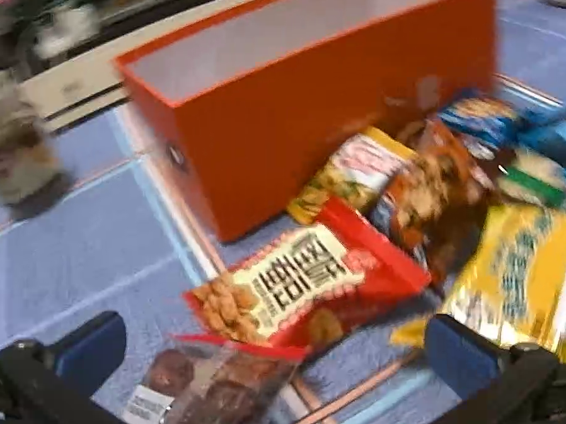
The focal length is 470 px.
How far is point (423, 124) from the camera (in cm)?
31.9
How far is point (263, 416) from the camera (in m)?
0.19
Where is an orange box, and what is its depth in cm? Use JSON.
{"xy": [249, 96], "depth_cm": 26.5}
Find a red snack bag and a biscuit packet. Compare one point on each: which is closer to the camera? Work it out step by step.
Red snack bag: at (329, 275), depth ~ 23.1 cm
Biscuit packet: at (358, 172), depth ~ 27.6 cm
Depths: 23.1 < 27.6
Closer to the camera: red snack bag
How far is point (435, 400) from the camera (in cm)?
19.2
